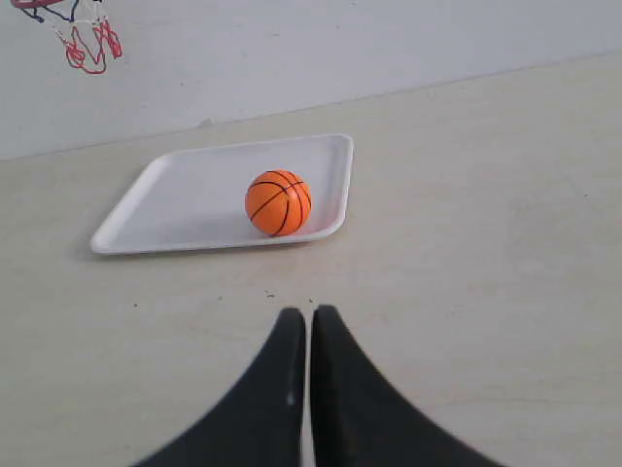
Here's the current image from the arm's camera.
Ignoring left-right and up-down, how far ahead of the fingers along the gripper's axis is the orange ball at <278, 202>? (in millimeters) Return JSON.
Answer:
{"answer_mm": 290}
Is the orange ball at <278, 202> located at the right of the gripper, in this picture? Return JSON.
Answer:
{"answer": false}
